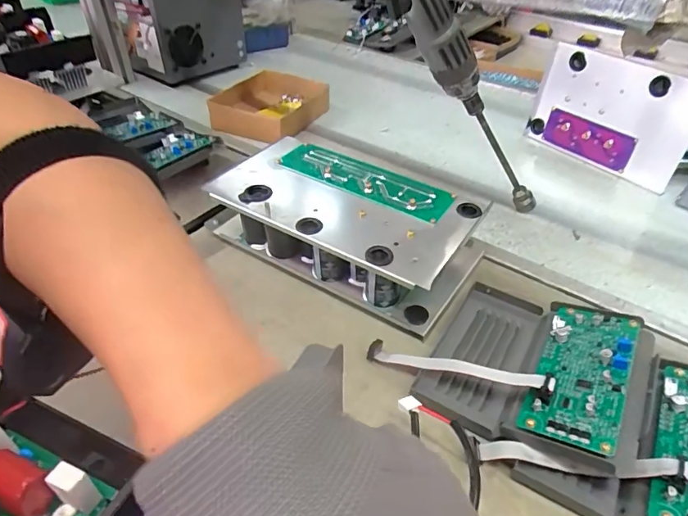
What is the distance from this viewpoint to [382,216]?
479 millimetres

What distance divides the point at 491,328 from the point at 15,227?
15.24 inches

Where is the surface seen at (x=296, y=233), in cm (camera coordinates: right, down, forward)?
(-4.6, -2.4, 46.2)

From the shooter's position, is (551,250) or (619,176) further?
(619,176)

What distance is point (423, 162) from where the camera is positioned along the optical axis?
71.1 centimetres

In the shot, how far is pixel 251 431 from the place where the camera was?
13.7 cm

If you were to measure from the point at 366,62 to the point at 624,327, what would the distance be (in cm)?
81.0

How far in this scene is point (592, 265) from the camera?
0.519m

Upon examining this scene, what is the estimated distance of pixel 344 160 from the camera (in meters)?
0.556

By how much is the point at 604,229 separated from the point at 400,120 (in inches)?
15.02

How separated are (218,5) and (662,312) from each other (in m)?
0.818

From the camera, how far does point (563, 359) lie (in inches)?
14.88

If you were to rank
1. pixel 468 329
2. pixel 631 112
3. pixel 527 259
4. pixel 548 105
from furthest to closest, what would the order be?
pixel 548 105 > pixel 631 112 > pixel 527 259 > pixel 468 329

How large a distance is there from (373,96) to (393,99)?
0.039m

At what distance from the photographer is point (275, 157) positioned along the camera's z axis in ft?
1.860

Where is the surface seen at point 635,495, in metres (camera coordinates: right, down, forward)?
(0.205, 0.167, 0.318)

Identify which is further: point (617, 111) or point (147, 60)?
point (147, 60)

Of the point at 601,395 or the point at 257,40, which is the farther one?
the point at 257,40

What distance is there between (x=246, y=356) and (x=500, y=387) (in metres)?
0.307

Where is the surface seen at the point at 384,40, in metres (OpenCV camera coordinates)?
(0.095, -0.500, 1.070)

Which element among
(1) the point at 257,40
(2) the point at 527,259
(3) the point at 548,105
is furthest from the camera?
(1) the point at 257,40

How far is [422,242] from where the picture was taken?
0.450 m

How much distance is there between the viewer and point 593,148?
69.1cm
